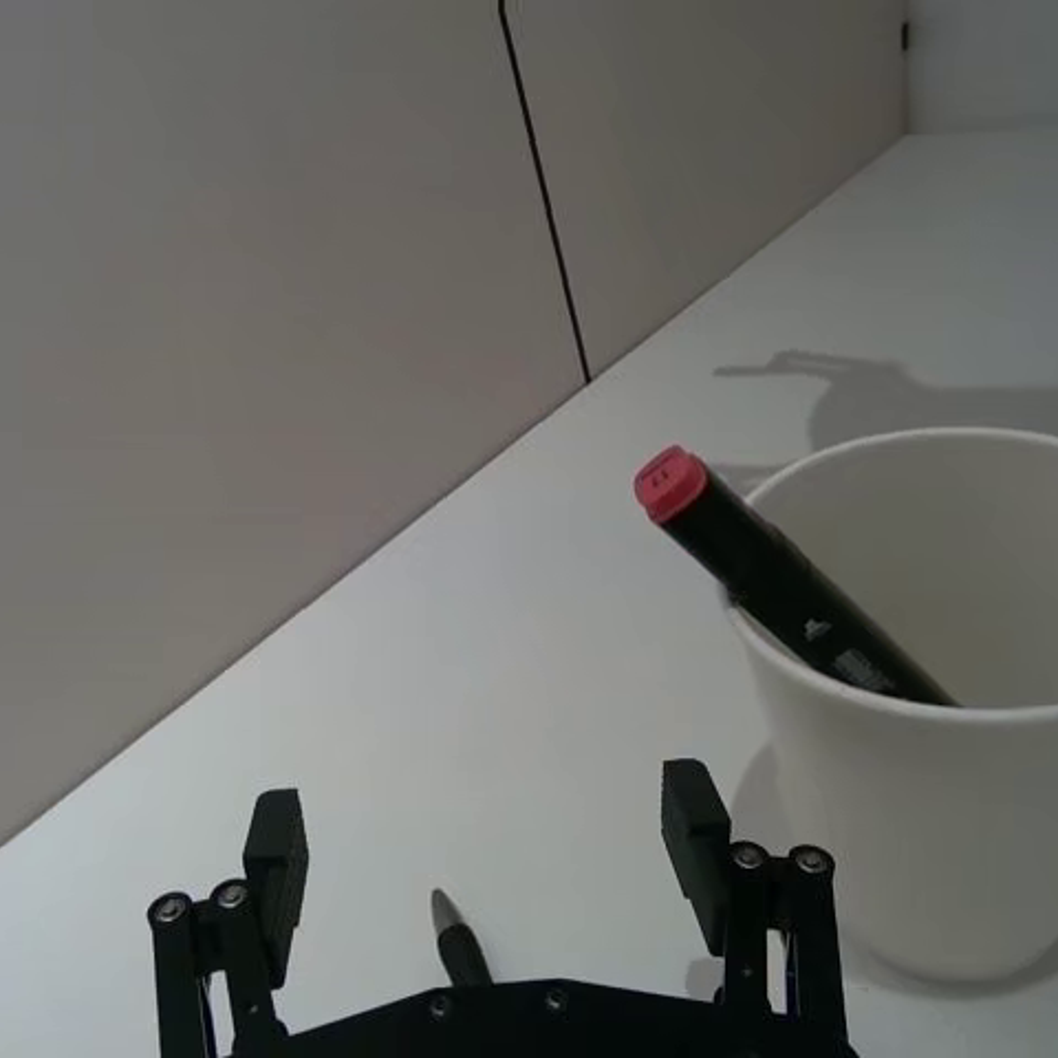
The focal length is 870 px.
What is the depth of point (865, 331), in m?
0.49
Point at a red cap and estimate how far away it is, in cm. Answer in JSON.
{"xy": [673, 479], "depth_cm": 16.3}
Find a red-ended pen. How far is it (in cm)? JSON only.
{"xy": [776, 585], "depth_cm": 17.7}
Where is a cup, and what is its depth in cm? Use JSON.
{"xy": [990, 545], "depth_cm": 21.2}
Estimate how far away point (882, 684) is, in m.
0.19
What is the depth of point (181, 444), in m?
0.36
